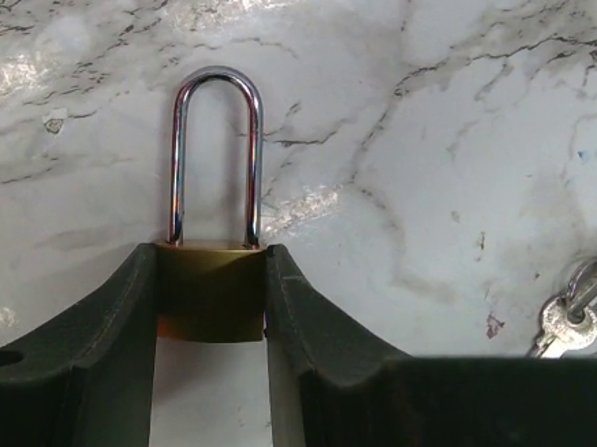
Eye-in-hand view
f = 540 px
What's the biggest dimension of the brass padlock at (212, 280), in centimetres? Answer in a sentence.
Based on the photo, the length of the brass padlock at (212, 280) is estimated at 7.5 centimetres.

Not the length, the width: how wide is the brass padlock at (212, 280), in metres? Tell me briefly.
Width-wise, the brass padlock at (212, 280) comes in at 0.026 metres.

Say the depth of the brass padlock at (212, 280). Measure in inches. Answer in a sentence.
The brass padlock at (212, 280) has a depth from the camera of 5.6 inches.

